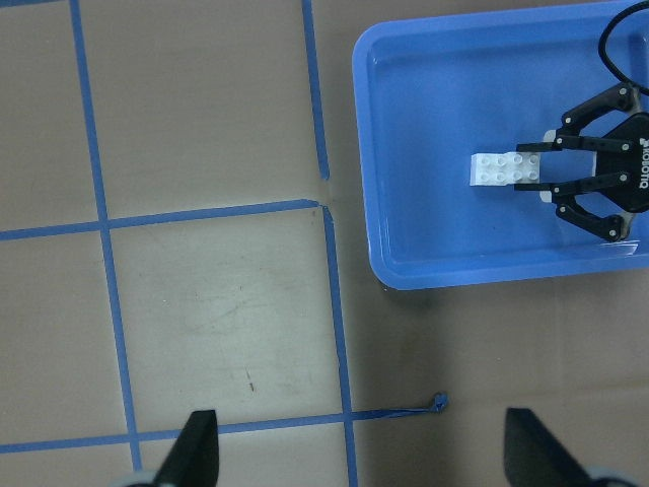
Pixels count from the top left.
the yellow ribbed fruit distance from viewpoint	No yellow ribbed fruit visible
